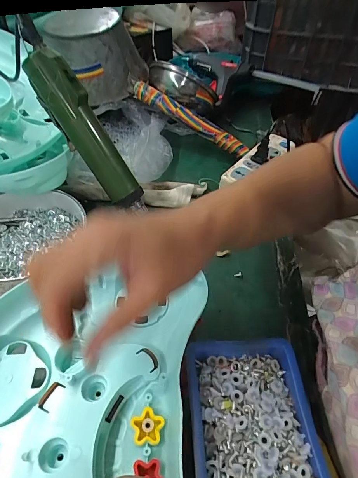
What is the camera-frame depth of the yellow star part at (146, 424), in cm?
24.9
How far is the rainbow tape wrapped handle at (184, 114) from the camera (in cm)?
51.8
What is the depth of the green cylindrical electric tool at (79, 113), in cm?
34.5
